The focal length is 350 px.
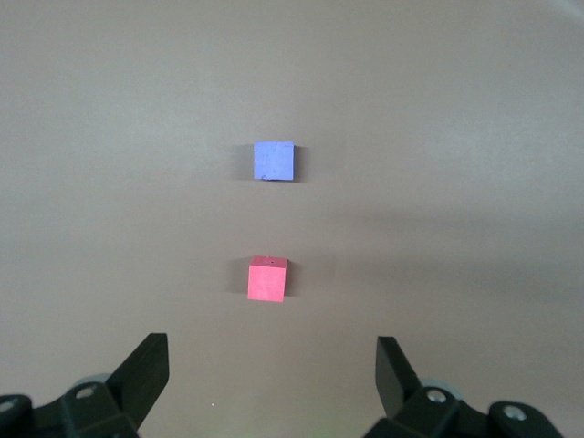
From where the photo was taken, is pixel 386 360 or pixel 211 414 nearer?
pixel 386 360

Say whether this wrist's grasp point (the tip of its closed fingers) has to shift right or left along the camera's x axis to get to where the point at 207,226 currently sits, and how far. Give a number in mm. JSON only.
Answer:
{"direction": "left", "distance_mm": 144}

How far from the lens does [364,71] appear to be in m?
0.58

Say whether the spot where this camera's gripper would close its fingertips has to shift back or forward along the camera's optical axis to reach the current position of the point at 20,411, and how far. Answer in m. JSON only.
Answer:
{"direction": "back", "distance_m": 0.069}

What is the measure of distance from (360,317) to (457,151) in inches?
13.30

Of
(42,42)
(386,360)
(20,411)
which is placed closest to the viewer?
(20,411)

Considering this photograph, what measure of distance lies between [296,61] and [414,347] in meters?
0.55

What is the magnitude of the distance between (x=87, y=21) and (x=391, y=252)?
64.4 centimetres

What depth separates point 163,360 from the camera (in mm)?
148

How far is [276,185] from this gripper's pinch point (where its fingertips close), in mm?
468

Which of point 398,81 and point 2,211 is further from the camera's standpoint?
point 2,211

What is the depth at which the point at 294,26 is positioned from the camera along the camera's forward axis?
57.5 cm

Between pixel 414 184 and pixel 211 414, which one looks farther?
pixel 211 414

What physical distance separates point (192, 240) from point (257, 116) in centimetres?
24.6

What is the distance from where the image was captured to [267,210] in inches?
24.46

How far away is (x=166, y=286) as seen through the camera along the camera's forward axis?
2.113 feet

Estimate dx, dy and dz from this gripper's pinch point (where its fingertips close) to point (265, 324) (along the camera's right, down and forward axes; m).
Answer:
(-0.045, 0.125, 0.489)

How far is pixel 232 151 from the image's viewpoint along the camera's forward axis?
1.990ft

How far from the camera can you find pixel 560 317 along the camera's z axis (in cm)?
64.7

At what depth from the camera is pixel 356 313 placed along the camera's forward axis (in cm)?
64.9

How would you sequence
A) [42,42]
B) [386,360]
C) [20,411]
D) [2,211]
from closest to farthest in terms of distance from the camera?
[20,411]
[386,360]
[42,42]
[2,211]

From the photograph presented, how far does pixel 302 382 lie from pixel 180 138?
501 mm

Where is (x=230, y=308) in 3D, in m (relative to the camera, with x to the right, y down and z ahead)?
(-0.119, 0.158, 0.650)

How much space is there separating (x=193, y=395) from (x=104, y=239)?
340mm

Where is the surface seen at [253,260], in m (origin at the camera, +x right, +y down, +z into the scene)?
(-0.071, 0.064, 0.604)

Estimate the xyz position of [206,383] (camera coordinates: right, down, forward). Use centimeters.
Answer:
(-16.9, 30.8, 67.3)

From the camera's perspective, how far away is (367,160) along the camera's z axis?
607 millimetres
